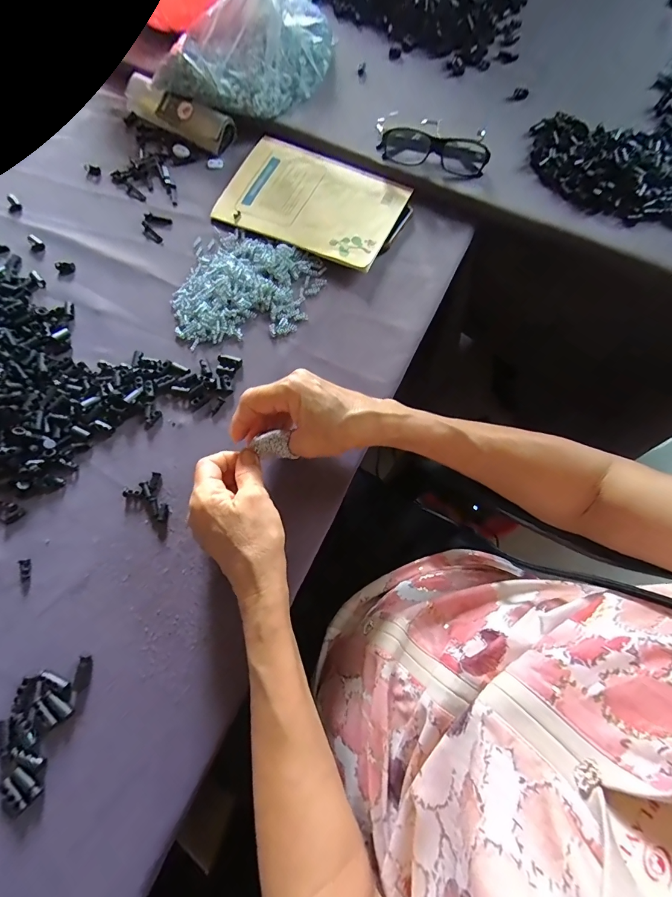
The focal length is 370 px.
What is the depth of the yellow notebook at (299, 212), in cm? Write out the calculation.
Edges: (234, 174), (391, 231)
Actual size ≈ 20.2 cm
Size in the image = √((391 − 234)² + (231 − 174)²) = 167 px
Depth = focal length × actual size ÷ size in the image = 370 × 20.2 ÷ 167 = 44.8 cm
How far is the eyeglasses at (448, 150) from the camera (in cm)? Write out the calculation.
Edges: (380, 142), (488, 162)
Actual size ≈ 13.6 cm
Size in the image = √((488 − 380)² + (162 − 142)²) = 110 px
Depth = focal length × actual size ÷ size in the image = 370 × 13.6 ÷ 110 = 45.7 cm
